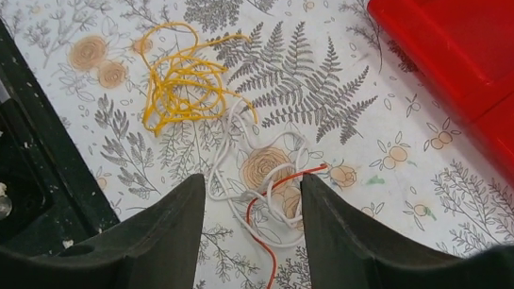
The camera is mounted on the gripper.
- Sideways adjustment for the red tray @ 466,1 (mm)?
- Relative to the jaws, the side-to-side position of the red tray @ 466,1 is 178mm right.
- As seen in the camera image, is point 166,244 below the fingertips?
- Yes.
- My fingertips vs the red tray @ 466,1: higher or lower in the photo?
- The fingertips are lower in the photo.
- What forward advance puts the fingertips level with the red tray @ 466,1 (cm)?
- The approach-axis offset between the TCP and the red tray @ 466,1 is 20cm.
